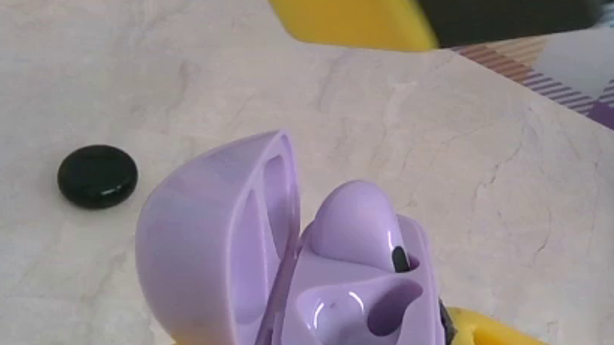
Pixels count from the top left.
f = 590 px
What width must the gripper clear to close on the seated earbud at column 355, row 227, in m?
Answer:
0.012m
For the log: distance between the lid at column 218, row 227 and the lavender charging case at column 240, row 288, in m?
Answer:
0.009m
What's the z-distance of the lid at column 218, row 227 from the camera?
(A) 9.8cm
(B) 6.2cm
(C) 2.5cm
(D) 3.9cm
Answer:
(B)
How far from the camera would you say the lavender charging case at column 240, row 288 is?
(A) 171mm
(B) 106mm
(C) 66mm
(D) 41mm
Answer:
(C)
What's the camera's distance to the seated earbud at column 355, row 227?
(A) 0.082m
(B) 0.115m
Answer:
(A)
